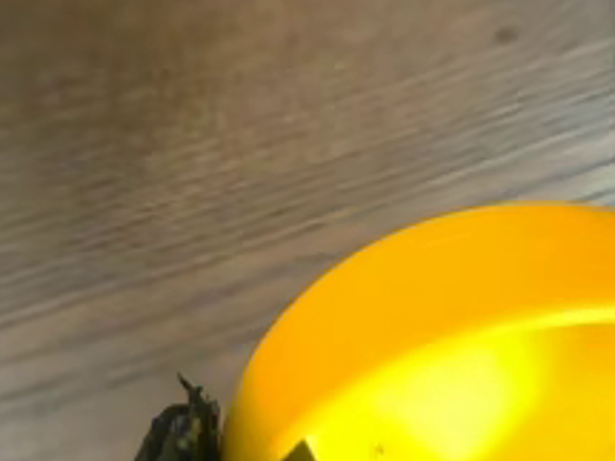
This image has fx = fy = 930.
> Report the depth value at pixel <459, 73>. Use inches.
6.1in.
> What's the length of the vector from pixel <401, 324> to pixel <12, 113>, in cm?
8.9cm.
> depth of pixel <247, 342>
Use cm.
16.9cm.
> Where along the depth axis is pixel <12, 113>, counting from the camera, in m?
0.150m.
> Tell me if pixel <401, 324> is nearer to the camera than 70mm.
No.
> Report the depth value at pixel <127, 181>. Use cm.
15.6cm.
